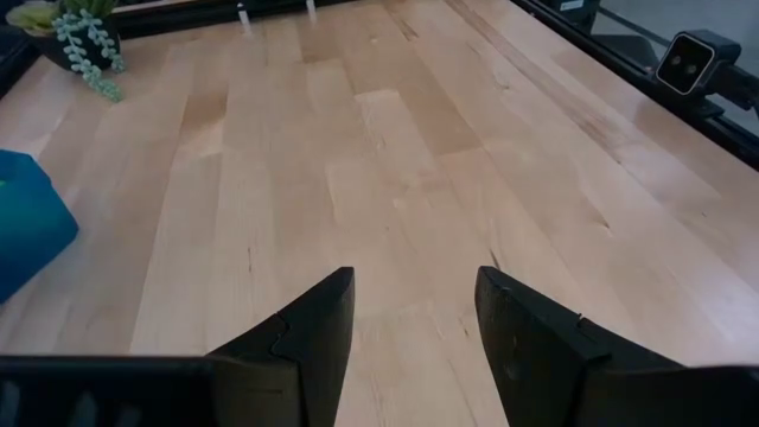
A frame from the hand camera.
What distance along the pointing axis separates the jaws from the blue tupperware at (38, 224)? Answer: The blue tupperware at (38, 224) is 15.7 cm ahead.
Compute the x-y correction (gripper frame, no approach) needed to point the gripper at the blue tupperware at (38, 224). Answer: Shift 25.8 cm left and 4.3 cm down.
